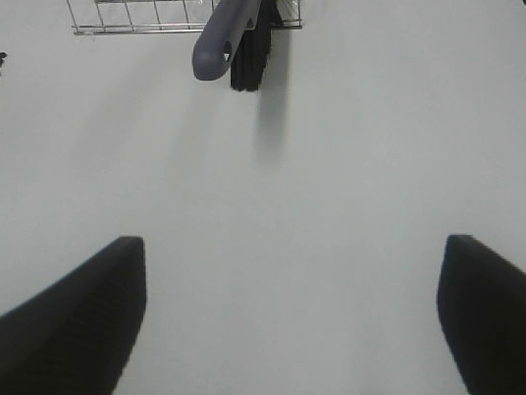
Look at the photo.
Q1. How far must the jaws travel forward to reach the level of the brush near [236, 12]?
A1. 14.3 in along the approach axis.

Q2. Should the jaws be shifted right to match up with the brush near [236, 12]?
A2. no

